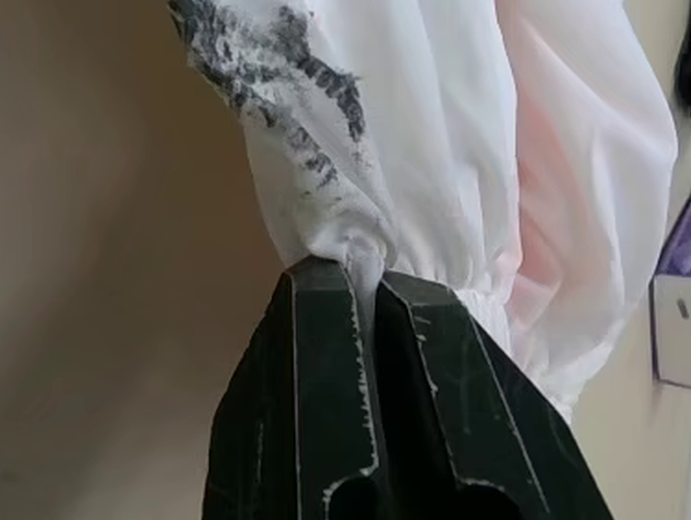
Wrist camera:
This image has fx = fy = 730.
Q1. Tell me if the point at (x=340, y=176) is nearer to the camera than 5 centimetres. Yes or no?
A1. no

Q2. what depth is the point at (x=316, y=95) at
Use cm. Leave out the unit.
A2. 8.3

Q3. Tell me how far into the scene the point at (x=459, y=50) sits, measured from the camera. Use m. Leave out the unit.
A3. 0.131

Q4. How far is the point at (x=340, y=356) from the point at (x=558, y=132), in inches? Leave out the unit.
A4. 4.4

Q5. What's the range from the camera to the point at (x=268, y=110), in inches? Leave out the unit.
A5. 3.1

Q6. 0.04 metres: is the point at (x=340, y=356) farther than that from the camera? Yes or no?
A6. yes

